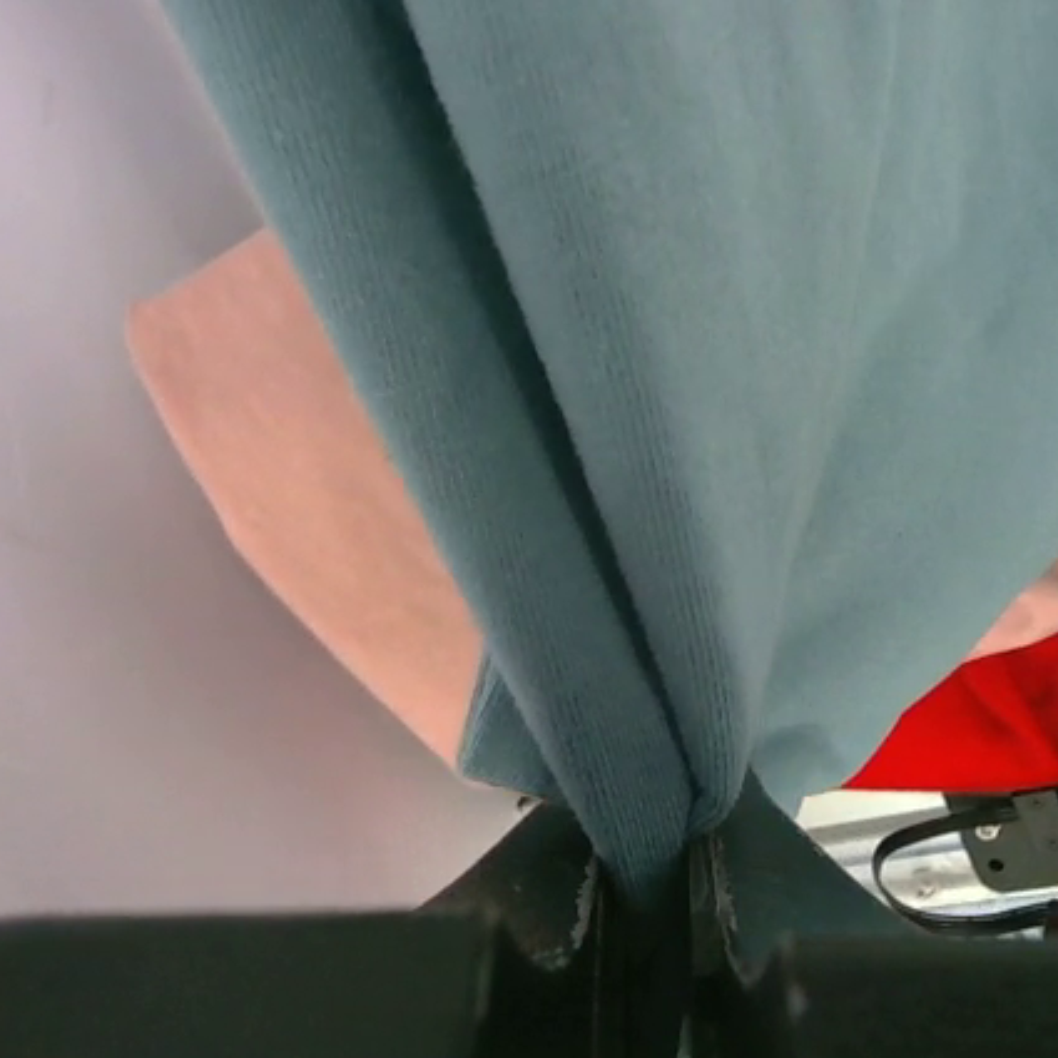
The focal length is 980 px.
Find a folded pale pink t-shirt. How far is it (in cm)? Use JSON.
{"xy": [327, 536], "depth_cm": 33.0}
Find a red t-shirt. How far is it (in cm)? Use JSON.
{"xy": [987, 728], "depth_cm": 29.9}
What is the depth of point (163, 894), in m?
0.333
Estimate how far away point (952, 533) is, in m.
0.185
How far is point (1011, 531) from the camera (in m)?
0.200
